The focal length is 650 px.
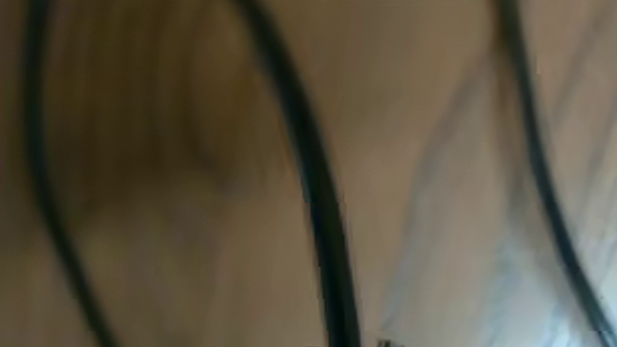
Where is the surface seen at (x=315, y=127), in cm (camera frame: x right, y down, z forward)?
(0.2, -1.3, 18.1)

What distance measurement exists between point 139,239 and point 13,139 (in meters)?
0.049

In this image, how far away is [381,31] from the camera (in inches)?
6.92

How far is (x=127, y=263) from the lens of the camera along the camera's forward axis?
195 millimetres

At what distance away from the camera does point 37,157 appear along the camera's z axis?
0.197 m

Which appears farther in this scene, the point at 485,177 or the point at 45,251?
the point at 45,251

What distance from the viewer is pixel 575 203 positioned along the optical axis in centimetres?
17.0

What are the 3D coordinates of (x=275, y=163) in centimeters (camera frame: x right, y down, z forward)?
(-0.9, -0.3, 18.4)

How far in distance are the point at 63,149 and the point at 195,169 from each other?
0.134 feet

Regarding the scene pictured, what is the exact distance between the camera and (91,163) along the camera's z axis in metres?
0.194

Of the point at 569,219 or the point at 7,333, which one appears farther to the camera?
the point at 7,333

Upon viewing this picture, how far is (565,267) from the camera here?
0.172m

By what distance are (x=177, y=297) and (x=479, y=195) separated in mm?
92

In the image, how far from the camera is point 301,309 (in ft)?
0.611

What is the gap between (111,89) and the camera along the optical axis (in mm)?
191

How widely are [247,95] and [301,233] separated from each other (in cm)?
4.2

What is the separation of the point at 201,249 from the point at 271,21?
0.223 feet

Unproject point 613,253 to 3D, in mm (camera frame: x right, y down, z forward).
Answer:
(82, 21, 170)

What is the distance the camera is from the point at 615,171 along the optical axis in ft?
0.551

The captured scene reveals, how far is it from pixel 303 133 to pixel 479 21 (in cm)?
5.6
